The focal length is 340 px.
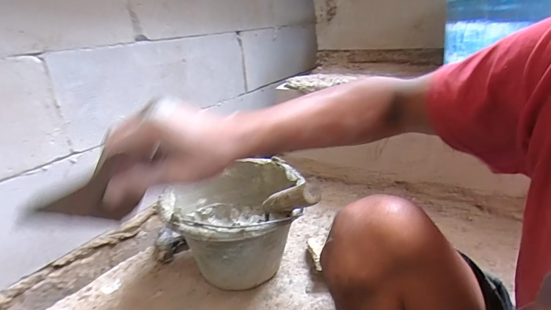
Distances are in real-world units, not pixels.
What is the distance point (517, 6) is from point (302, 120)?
527mm

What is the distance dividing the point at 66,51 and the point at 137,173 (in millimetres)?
489

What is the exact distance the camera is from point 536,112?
271mm

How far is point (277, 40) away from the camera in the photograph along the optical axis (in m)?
1.26

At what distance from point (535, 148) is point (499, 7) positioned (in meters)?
0.49

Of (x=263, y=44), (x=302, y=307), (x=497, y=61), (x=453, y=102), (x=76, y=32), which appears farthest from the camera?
(x=263, y=44)

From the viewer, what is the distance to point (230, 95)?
1.07 m

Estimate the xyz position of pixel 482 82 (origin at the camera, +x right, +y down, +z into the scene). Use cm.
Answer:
(19.6, -6.9, 31.8)

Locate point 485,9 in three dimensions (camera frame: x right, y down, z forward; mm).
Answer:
(398, -277, 639)

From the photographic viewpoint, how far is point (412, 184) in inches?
31.94

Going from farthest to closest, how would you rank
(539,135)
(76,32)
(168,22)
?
1. (168,22)
2. (76,32)
3. (539,135)

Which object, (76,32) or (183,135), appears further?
(76,32)

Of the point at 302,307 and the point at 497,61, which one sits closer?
the point at 497,61

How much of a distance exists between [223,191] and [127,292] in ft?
0.83

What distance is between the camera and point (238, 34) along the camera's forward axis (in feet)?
3.56

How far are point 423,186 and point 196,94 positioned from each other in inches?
25.52

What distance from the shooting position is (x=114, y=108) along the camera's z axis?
741mm

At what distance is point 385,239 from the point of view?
1.103 ft

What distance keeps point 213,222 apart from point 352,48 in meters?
0.67

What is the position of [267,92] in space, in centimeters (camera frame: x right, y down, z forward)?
(-3.0, -22.6, 122.2)

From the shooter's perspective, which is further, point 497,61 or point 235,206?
point 235,206

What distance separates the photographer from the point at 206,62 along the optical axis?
95.4cm

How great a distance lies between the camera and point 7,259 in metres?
0.61
